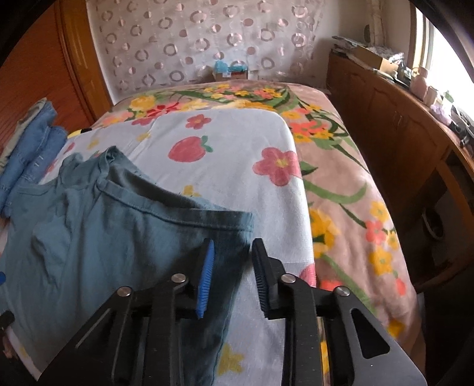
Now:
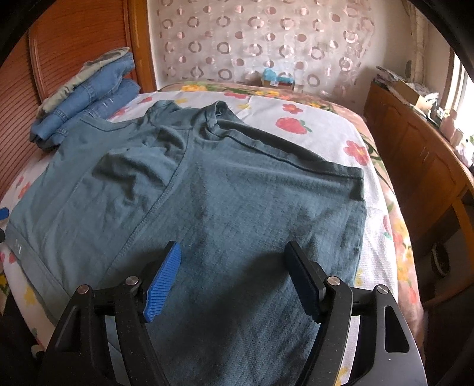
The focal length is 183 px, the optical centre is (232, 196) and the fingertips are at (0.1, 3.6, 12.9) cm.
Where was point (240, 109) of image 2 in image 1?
[139, 141]
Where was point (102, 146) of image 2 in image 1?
[35, 215]
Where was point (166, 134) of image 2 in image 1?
[67, 200]
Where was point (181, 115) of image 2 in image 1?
[81, 170]
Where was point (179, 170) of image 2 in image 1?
[72, 244]
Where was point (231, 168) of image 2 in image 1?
[105, 236]
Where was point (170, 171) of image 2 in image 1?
[65, 247]
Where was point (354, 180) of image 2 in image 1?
[227, 232]
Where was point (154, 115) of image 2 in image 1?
[64, 174]
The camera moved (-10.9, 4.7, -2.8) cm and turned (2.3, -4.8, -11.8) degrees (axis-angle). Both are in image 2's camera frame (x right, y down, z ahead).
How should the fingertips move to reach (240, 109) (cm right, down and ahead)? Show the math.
Same point in image 1: (139, 141)
Lens distortion: too large to triangulate
Depth ≈ 27.0 cm
Right of the camera ≈ 1.4 cm
Down from the camera ≈ -14.1 cm
Offset = (right, down, depth) - fingertips = (1.4, -14.1, 27.0) - (0.1, 3.6, 12.9) = (1.3, -17.7, 14.1) cm
Is that point where the fingertips would close? no
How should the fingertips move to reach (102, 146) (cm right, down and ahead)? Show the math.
Same point in image 1: (35, 215)
Lens distortion: noticeable, but triangulation still works here
Without the rotation = (35, 215) rotated by (-2.3, 4.8, 11.8) degrees = (65, 185)
Disparity in y = 185 - 146 = 39 px
Pixels from centre = 185 - 196 = -11 px
Depth = (focal length * move down - pixels from centre * move ahead) / disparity = (183 * 4.7 - (-11) * (-2.8)) / 39 = (860.1 - 30.8) / 39 = 829.3 / 39 = 21.3 cm
Right of the camera ≈ -19.2 cm
Down from the camera ≈ -7.4 cm
Offset = (right, down, depth) - fingertips = (-19.2, -7.4, 21.3) - (0.1, 3.6, 12.9) = (-19.3, -11.0, 8.4) cm
Is that point where the fingertips would close? no
